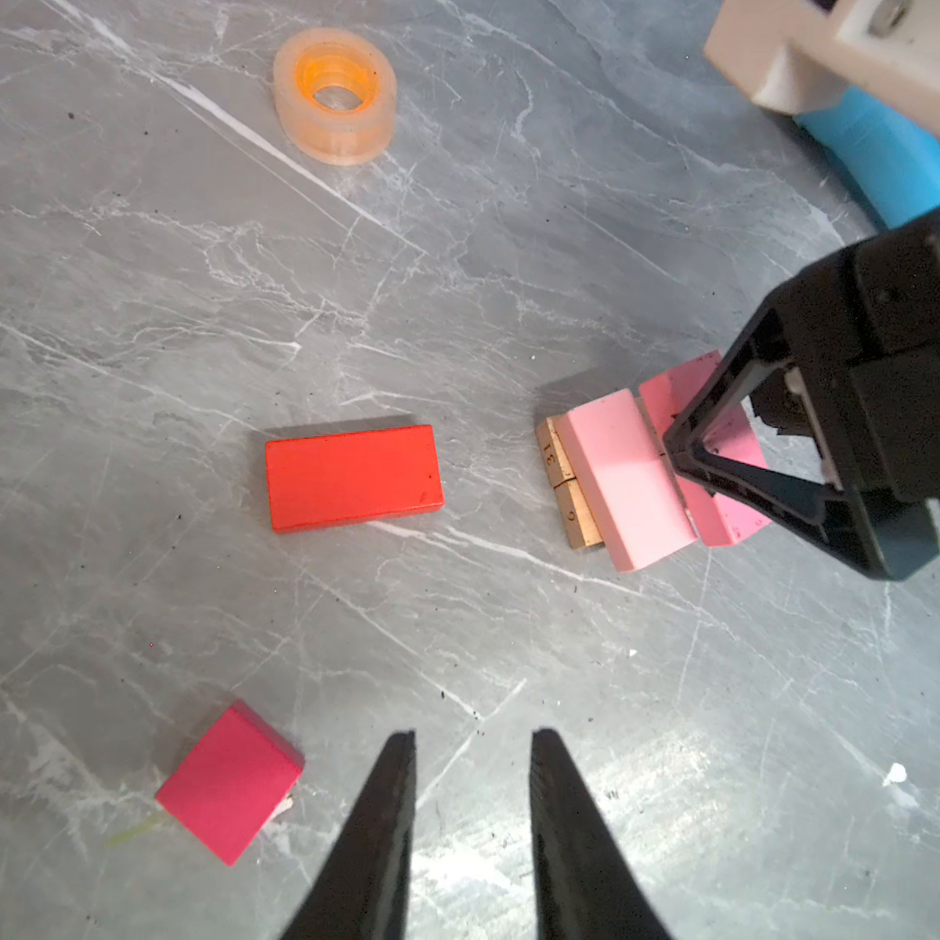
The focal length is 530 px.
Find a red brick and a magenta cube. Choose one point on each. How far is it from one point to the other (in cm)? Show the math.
Red brick: at (351, 479), depth: about 18.8 cm
Magenta cube: at (229, 782), depth: about 15.9 cm
Offset in the image plane: about 9.0 cm
Depth offset = 18.8 - 15.9 = 2.9 cm
Straight-line distance = sqrt(offset in the image plane^2 + depth offset^2) = sqrt(9.0^2 + 2.9^2) = 9.5 cm
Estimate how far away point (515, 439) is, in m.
0.222
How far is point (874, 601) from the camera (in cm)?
24.2
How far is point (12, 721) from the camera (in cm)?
16.3
